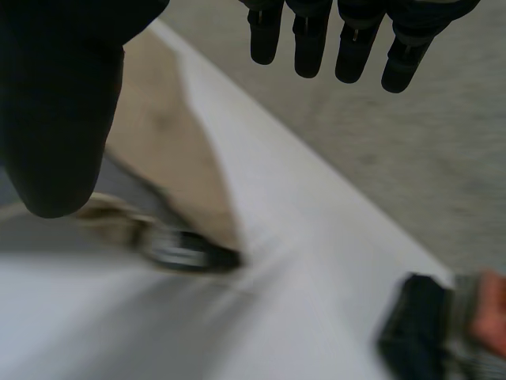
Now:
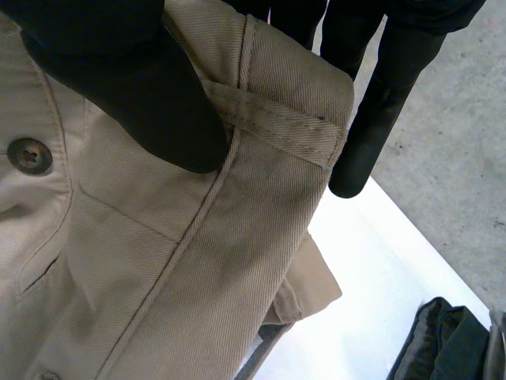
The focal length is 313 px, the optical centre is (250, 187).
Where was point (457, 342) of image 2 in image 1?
[426, 298]
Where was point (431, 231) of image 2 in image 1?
[407, 224]
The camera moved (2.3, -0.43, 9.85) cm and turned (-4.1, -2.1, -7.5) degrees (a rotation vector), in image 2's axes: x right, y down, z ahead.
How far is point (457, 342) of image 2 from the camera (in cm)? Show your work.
Same point in image 1: (426, 298)
Lens distortion: small
Corrected for the turn = (426, 298) rotated by (4.1, 2.1, 7.5) degrees = (422, 298)
Parallax in y = 298 − 342 = -44 px
Pixels from centre = 298 − 187 = 111 px
Depth = (focal length × move down − pixels from centre × move ahead) ÷ parallax = (313 × (-0.43) − 111 × 9.85) ÷ (-44) = (-134.59 − 1093.35) ÷ (-44) = -1227.94 ÷ (-44) = 27.9 cm
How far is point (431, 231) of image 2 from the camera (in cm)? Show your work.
Same point in image 1: (407, 224)
Lens distortion: small
Corrected for the turn = (407, 224) rotated by (4.1, 2.1, 7.5) degrees = (415, 223)
Parallax in x = 415 − 431 = -16 px
Pixels from centre = 415 − 250 = 165 px
Depth = (focal length × move right − pixels from centre × move ahead) ÷ parallax = (313 × 2.3 − 165 × 9.85) ÷ (-16) = (719.9 − 1625.25) ÷ (-16) = -905.35 ÷ (-16) = 56.6 cm
